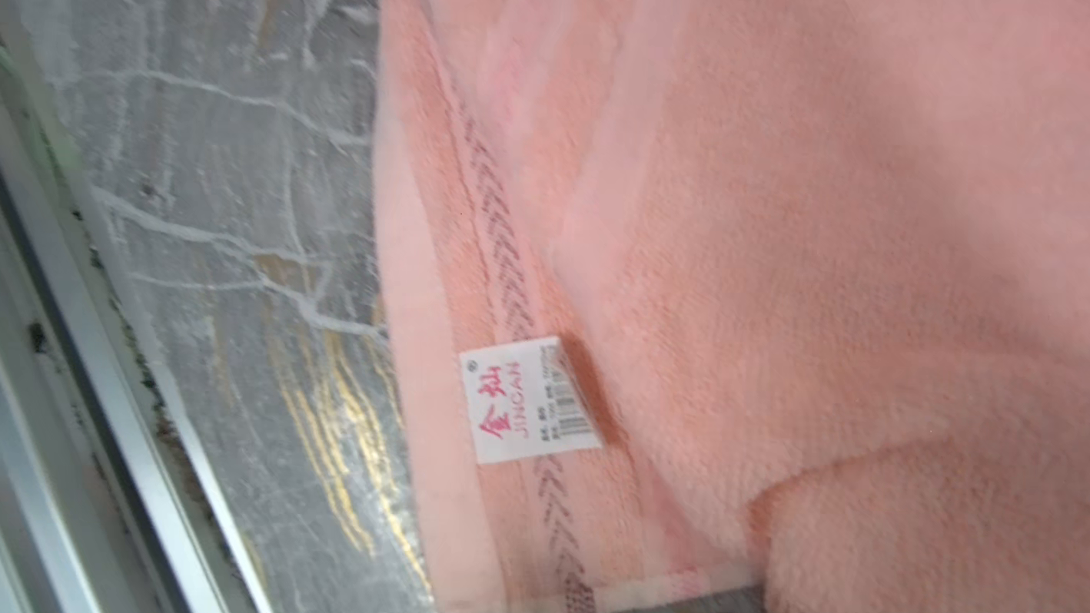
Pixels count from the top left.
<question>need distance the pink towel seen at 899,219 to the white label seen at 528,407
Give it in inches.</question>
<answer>Approximately 3.8 inches.</answer>
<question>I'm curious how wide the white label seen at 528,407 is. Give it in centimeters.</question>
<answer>Maybe 3.0 centimeters.</answer>
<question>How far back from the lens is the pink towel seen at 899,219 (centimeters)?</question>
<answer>11.4 centimeters, roughly.</answer>
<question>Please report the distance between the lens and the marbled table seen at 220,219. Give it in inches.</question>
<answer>It's about 5.8 inches away.</answer>
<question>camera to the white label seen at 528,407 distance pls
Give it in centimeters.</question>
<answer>The white label seen at 528,407 sits about 13.7 centimeters away.</answer>
